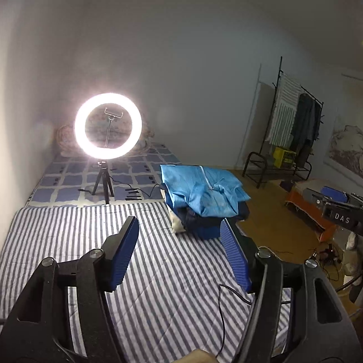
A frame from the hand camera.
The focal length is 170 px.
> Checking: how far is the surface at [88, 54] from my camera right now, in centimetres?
108.2
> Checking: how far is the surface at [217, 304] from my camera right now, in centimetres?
39.9
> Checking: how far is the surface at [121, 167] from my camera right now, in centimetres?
108.9
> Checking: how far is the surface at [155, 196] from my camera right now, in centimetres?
87.1
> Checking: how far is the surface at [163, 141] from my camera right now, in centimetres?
182.7
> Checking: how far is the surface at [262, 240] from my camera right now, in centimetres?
113.0
